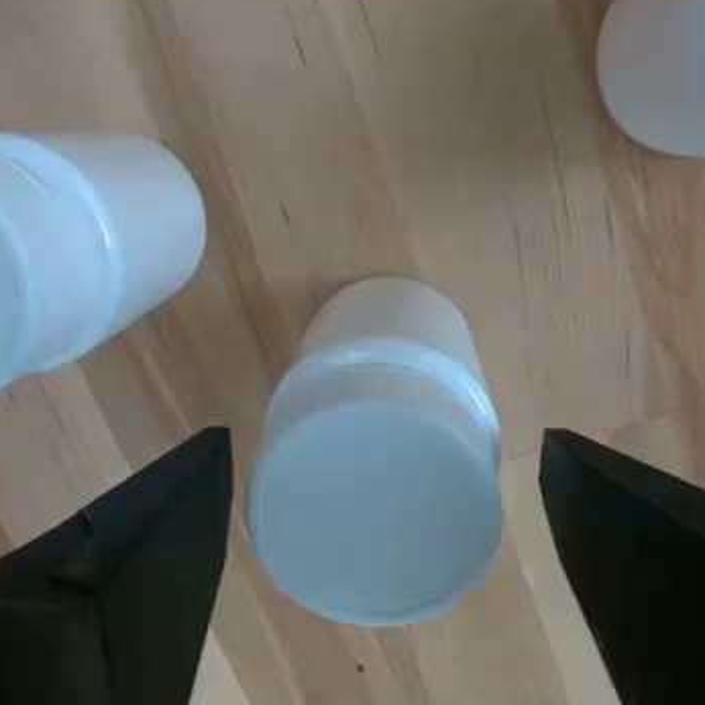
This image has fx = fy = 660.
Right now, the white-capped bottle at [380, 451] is 0.024 metres from the gripper tips.
